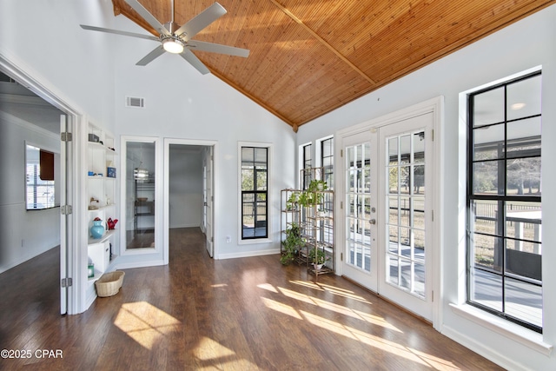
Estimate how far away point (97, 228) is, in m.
3.666
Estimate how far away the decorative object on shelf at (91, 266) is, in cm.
351.4
